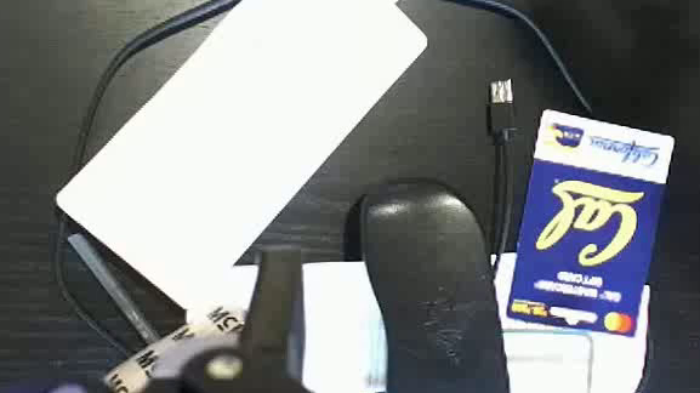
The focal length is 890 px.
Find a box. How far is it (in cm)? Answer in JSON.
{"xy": [245, 121], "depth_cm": 50.0}
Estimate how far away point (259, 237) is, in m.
0.505
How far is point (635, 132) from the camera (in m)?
0.563
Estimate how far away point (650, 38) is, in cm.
56.6
